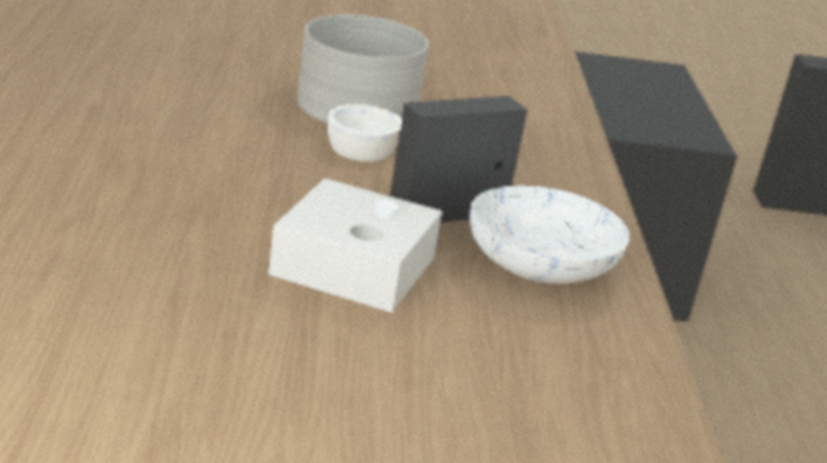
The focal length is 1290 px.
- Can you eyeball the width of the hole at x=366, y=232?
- 2.8 centimeters
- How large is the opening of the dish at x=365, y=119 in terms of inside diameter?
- 6.5 centimeters
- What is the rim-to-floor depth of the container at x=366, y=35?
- 7.5 centimeters
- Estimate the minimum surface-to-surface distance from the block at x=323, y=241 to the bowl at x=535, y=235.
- 2.7 centimeters
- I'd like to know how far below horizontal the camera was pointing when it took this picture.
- 27 degrees
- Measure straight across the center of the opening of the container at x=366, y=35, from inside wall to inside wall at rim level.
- 12.5 centimeters
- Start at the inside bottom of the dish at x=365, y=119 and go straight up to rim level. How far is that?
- 2.9 centimeters
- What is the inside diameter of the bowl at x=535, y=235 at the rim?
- 13.1 centimeters
